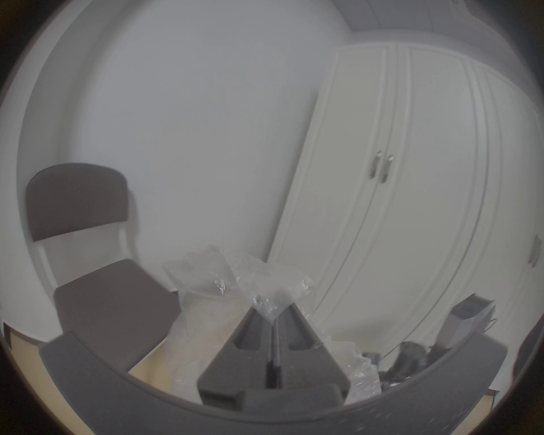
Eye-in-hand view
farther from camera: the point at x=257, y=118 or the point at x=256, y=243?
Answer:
point at x=256, y=243
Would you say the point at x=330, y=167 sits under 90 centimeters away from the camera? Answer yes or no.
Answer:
yes
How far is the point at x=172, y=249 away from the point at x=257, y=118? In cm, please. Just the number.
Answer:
81.8
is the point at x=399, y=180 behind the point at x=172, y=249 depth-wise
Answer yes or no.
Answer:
no
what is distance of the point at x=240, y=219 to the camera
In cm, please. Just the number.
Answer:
88.7
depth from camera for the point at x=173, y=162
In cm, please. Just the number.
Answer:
52.5
